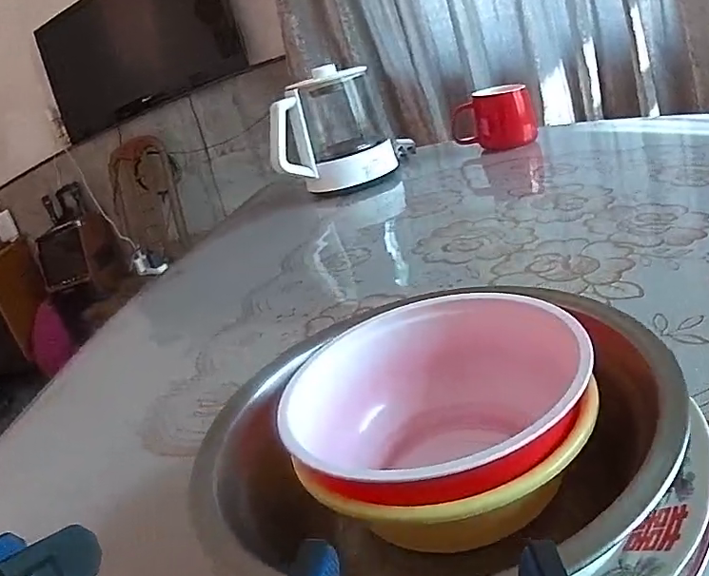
Can you tell how far the spot at (x=692, y=41) is from the camera? [m] Return JSON.
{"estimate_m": 1.54}
Depth to the spot at (x=73, y=177), please. [m] Return JSON.
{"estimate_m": 2.58}
From the camera's viewpoint, is the spot at (x=526, y=81) closer in than the spot at (x=66, y=220)? Return JSON.
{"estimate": true}
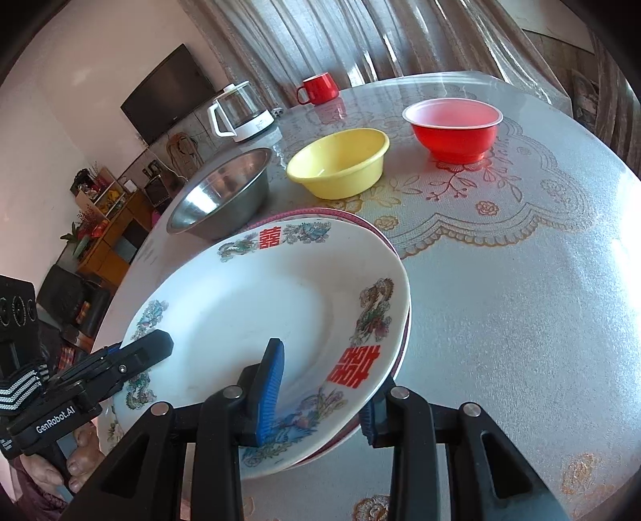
Can you tell how far the spot at (x=336, y=79) is from the camera? [m] Return JSON.
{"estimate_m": 1.32}
Depth to the spot at (x=301, y=489), please. [m] Return JSON.
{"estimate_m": 0.11}
From the camera's viewpoint, is the spot at (x=428, y=386) closer in than the spot at (x=306, y=444)? Return JSON.
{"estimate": false}
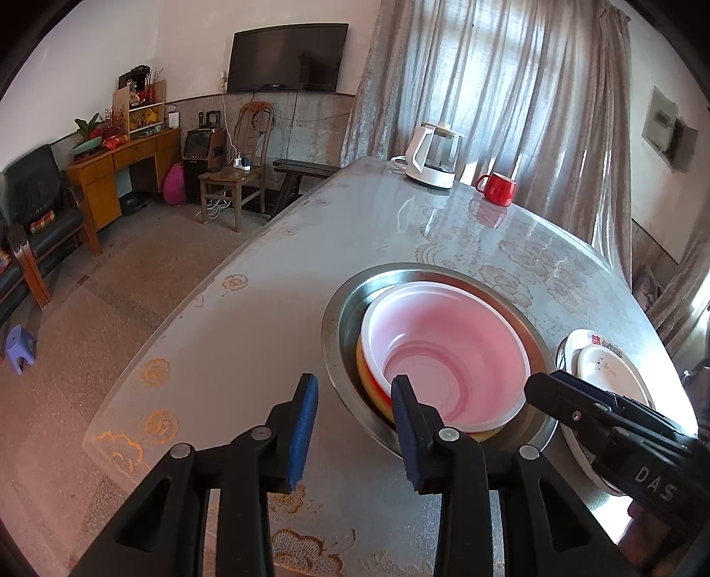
Can you tell how far the spot at (x=428, y=216) is from the camera? [m] Return JSON.
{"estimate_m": 0.47}
Depth to the spot at (x=226, y=148), please. [m] Return JSON.
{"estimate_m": 1.91}
From the camera's viewpoint, is the spot at (x=383, y=118) closer in than the spot at (x=498, y=194)? Return JSON.
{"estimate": false}
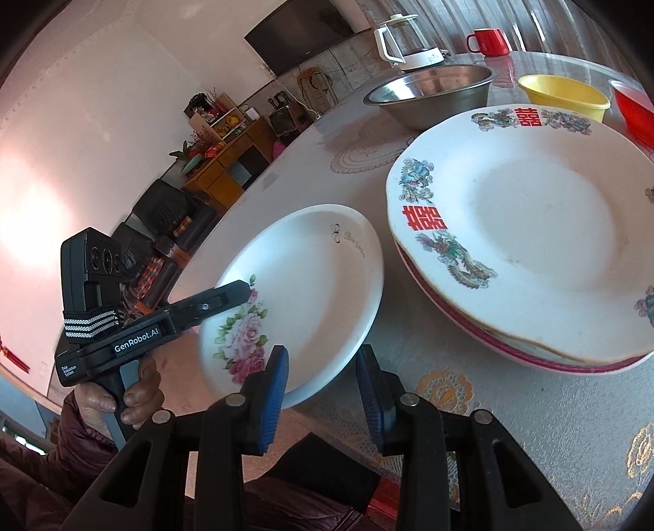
Can you tell how far the spot at (x=133, y=212) is from the camera? [m] Return JSON.
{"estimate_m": 2.14}
Depth to the spot at (x=177, y=179), please. [m] Return JSON.
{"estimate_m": 2.42}
From the camera's viewpoint, is the spot at (x=178, y=126) closer in than the spot at (x=414, y=199)? Return JSON.
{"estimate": false}
